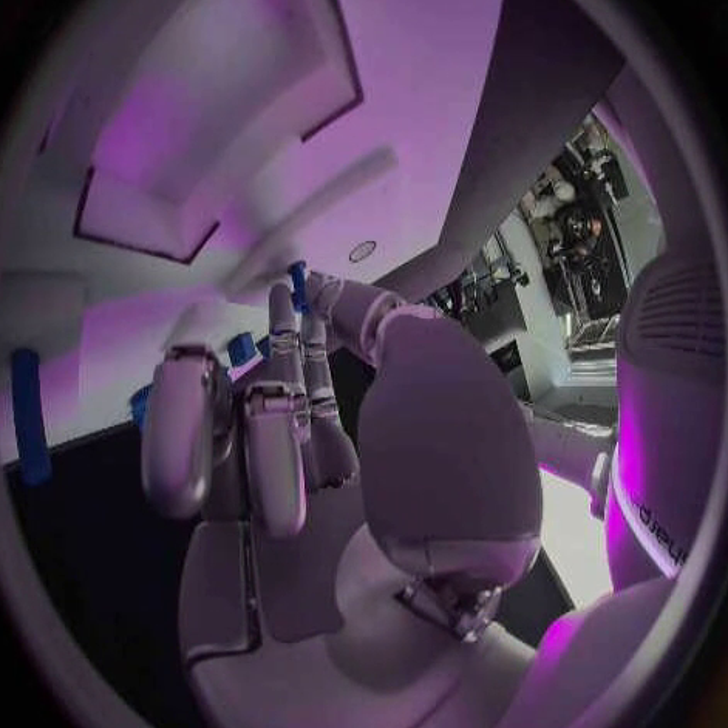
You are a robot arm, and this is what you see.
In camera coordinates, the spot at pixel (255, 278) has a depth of 4in.
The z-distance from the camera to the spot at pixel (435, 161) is 4in.
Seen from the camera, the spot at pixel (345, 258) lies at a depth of 6in.
